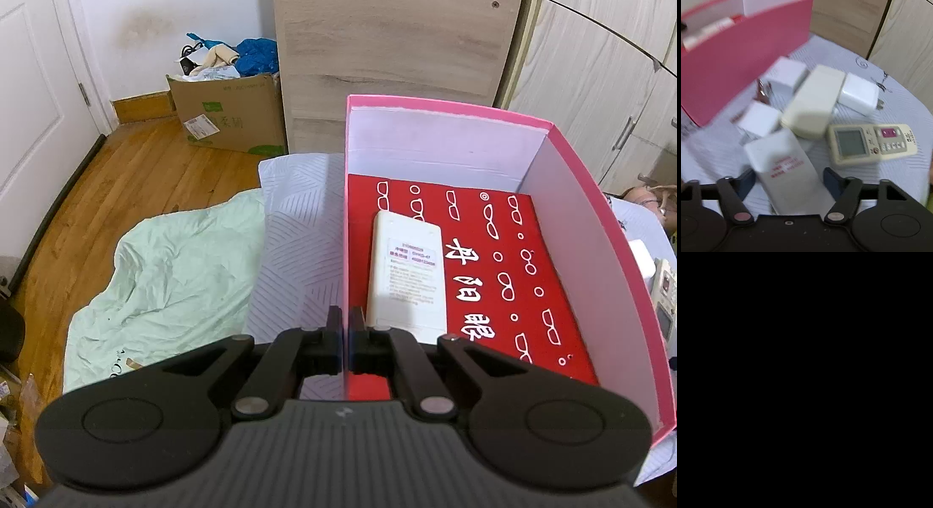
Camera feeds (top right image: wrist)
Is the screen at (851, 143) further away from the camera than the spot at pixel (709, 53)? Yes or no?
Yes
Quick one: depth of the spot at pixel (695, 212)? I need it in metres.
Roughly 0.047 metres.
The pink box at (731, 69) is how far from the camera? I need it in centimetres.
Looks like 17.5 centimetres.
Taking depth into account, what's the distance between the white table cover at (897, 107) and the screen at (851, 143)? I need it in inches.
That's roughly 5.5 inches.
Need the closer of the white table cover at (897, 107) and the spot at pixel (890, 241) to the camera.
That's the spot at pixel (890, 241).
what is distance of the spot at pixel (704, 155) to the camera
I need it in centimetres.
Looks like 16.4 centimetres.
